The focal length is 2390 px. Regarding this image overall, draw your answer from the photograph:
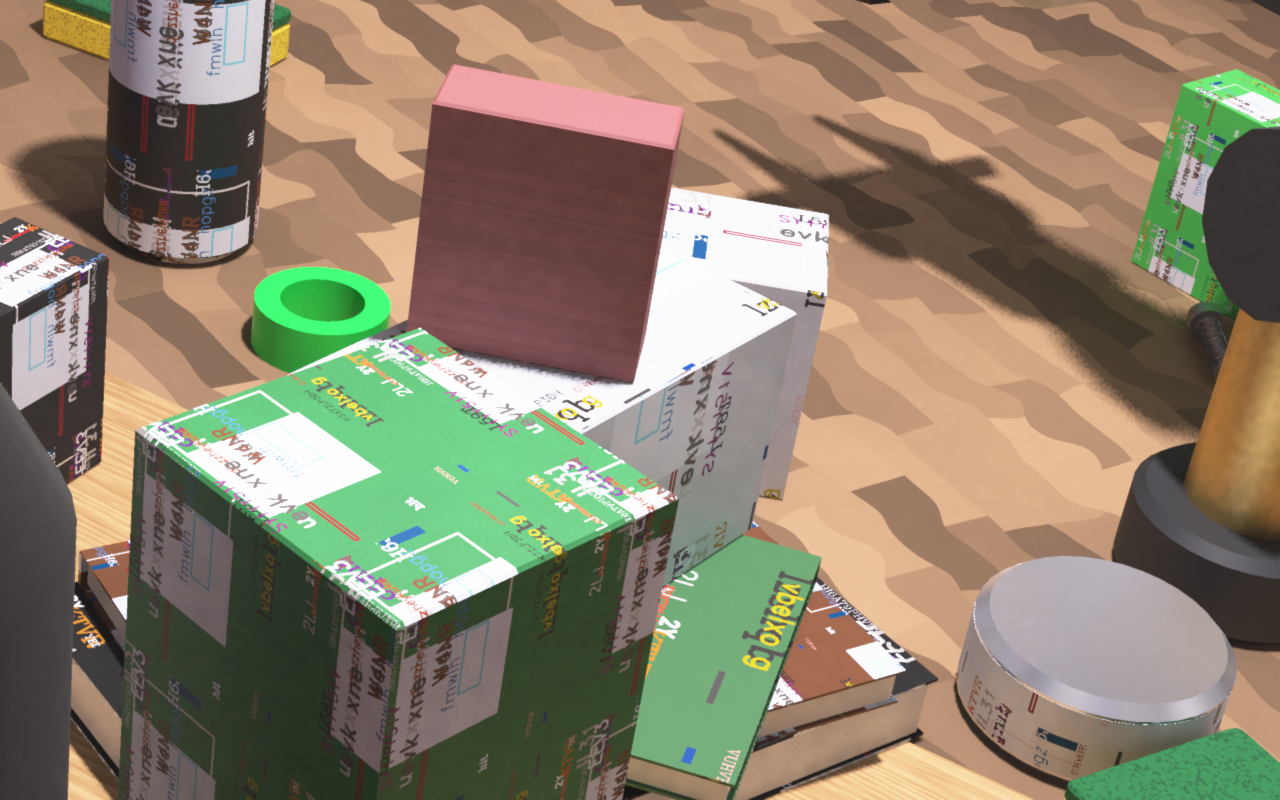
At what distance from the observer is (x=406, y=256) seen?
977mm

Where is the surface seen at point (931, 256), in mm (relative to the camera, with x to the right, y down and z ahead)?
(128, -63, 1048)

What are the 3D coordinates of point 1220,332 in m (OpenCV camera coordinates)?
(0.243, -0.028, 1.000)

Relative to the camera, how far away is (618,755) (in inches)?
19.62

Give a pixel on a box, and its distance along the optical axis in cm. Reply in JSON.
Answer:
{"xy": [542, 221], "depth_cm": 64.3}

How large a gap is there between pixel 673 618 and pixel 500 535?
0.269 m

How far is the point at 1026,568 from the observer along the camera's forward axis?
2.579 ft

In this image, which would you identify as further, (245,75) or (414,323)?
(245,75)

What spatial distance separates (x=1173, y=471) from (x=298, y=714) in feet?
1.570

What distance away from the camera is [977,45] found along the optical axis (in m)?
1.268

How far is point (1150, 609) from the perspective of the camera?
0.777 m

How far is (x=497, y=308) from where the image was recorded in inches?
25.93

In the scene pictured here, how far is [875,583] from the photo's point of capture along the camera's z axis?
0.828 metres

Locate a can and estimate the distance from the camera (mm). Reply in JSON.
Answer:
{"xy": [1091, 665], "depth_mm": 745}

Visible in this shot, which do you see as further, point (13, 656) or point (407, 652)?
point (407, 652)

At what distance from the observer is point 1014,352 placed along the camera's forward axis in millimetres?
985

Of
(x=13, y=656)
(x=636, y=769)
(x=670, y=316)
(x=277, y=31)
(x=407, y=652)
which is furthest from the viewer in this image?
(x=277, y=31)

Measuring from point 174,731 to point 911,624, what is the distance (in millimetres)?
376

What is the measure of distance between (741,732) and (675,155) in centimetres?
16.2
